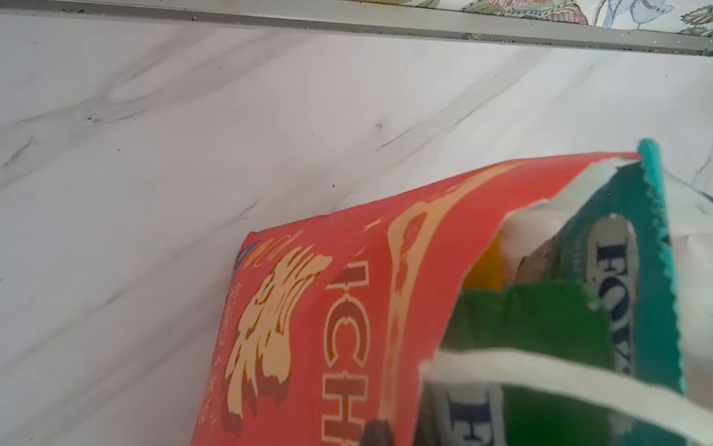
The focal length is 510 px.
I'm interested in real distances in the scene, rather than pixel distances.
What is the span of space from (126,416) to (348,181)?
194 mm

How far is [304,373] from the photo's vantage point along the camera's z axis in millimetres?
130

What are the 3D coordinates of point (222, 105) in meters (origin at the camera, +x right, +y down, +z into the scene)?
(-0.092, -0.078, 0.357)

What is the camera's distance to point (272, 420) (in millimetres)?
144

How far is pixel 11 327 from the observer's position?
0.936 feet

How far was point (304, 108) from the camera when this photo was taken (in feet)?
1.26

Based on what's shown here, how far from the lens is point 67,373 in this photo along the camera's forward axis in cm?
29.2

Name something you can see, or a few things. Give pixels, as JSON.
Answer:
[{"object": "green packet", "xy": [547, 430]}]

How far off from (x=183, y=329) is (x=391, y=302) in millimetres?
250

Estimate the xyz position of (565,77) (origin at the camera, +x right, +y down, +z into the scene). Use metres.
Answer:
(0.226, -0.148, 0.525)

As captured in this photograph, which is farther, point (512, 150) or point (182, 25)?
point (512, 150)

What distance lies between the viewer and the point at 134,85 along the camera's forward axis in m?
0.34

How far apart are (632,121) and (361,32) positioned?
0.34 m

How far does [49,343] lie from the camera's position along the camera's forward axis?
29.1cm

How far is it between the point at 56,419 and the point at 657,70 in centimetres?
68.0

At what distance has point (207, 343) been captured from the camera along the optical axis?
32.3 centimetres

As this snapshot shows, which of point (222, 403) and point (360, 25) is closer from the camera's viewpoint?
point (222, 403)

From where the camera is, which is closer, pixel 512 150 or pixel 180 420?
pixel 180 420
